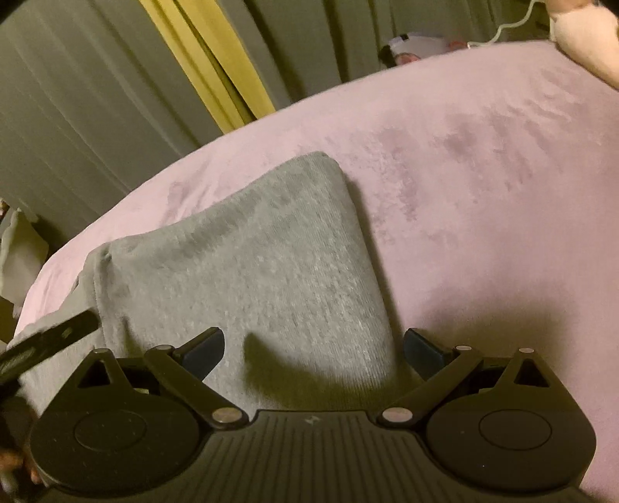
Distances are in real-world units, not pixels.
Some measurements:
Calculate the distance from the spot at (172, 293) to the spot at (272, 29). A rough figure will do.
Close to 96 cm.
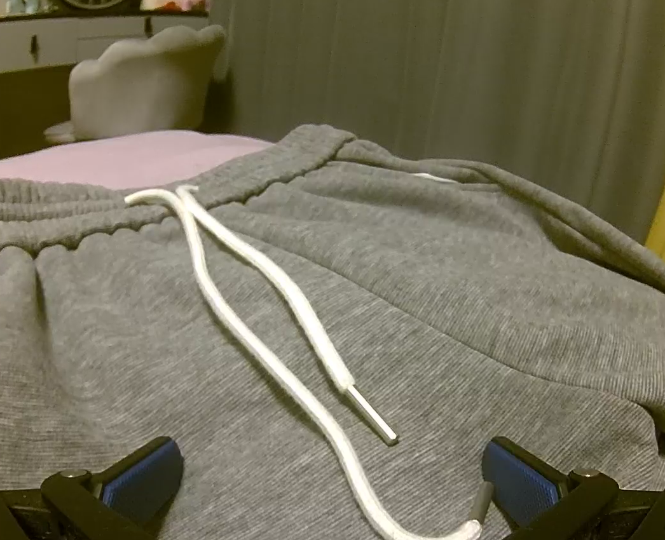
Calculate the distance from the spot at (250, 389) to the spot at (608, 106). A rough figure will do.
Close to 100 cm.
